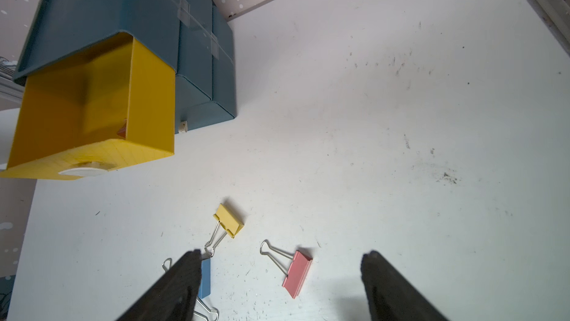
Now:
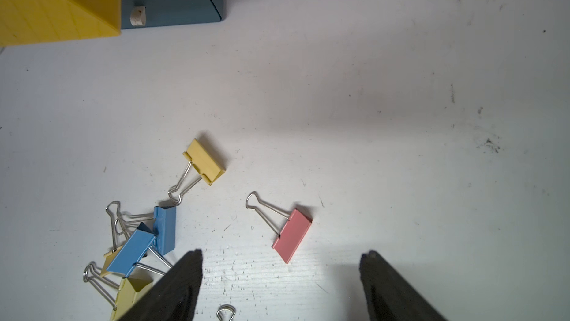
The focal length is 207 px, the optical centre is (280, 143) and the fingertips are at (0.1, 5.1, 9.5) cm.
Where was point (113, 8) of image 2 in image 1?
[170, 142]
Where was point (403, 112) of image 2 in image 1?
[370, 161]
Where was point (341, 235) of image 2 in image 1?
[337, 271]
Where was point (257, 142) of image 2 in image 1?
[265, 200]
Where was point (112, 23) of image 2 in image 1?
[168, 150]
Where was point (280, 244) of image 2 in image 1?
[288, 282]
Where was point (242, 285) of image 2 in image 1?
out of view
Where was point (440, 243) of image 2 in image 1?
[424, 270]
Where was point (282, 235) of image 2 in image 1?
[289, 274]
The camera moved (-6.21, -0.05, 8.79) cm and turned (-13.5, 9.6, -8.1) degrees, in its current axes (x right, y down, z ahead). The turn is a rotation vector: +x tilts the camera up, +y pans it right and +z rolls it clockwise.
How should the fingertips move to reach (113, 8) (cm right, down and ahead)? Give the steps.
Same point in image 1: (170, 142)
Lens distortion: small, but non-square pixels can throw off triangulation
Depth: about 11.6 cm
Right of the camera: about -9.4 cm
Down from the camera: about -7.1 cm
Offset = (right, down, depth) - fingertips = (-9.4, -7.1, 11.6) - (0.1, 5.1, 9.5) = (-9.5, -12.2, 2.1) cm
Between the fingers? no
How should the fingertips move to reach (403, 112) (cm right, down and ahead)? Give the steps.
Same point in image 1: (370, 161)
Lens distortion: small
With the camera's turn undone = (370, 161) rotated by (13.5, -9.6, 8.1) degrees = (331, 122)
Shift in x = 331 - 403 = -72 px
Pixels from centre = 331 - 280 = 51 px
Depth = (focal length * move right - pixels from centre * move ahead) / shift = (207 * (-6.21) - 51 * 8.79) / (-72) = (-1285.47 - 448.29) / (-72) = -1733.76 / (-72) = 24.1 cm
Right of the camera: about 14.4 cm
Down from the camera: about -3.4 cm
Offset = (right, down, depth) - fingertips = (14.4, -3.4, 24.1) - (0.1, 5.1, 9.5) = (14.3, -8.5, 14.6) cm
Between the fingers? no
